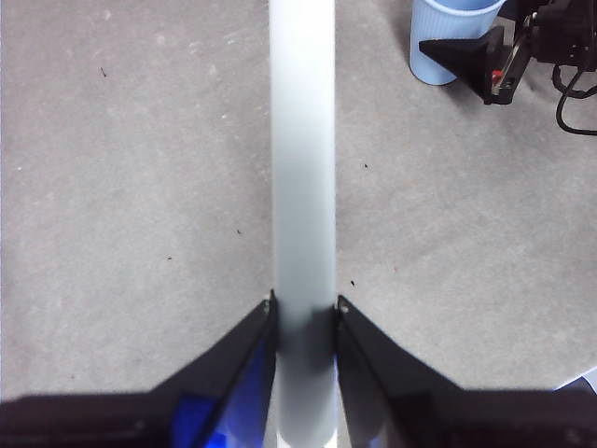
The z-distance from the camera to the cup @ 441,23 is 15 inches.
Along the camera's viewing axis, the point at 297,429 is 5 inches out.
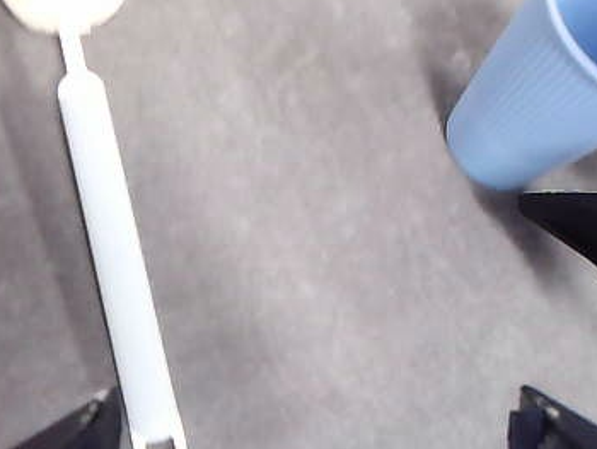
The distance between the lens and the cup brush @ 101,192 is 12 inches.
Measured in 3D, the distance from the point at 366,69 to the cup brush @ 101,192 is 7 inches.
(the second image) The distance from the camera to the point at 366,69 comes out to 16 inches.
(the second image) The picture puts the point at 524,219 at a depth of 16 inches.
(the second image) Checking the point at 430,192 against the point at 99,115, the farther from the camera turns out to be the point at 430,192.
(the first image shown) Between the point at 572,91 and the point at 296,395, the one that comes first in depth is the point at 296,395.
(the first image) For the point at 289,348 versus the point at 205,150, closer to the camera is the point at 289,348.
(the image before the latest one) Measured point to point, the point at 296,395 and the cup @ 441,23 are 14 inches apart.
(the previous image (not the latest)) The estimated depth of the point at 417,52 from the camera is 17 inches.
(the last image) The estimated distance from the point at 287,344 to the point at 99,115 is 5 inches.
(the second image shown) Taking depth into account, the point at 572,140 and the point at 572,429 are 11 inches apart.
